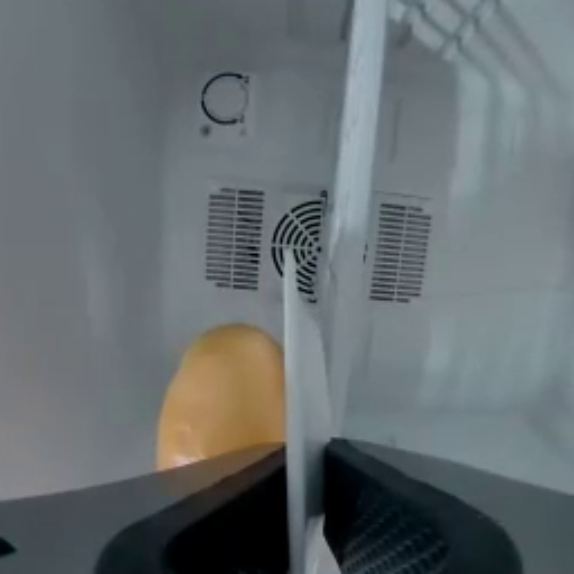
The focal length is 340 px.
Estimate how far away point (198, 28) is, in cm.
22.2
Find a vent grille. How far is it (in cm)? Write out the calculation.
Location: (238, 209)
Endpoints: (230, 287), (236, 189)
Size in the image = √((236 - 230)² + (287 - 189)²) = 98 px
True size ≈ 8.5 cm
Distance = focal length × true size / size in the image = 340 × 8.5 / 98 = 29.5 cm
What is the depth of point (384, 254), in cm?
29.3
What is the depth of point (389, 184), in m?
0.28
